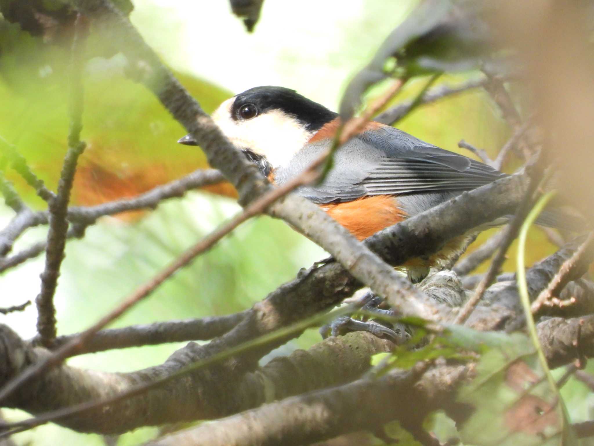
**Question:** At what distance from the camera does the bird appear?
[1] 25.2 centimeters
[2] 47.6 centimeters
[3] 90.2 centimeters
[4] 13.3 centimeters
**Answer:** [1] 25.2 centimeters

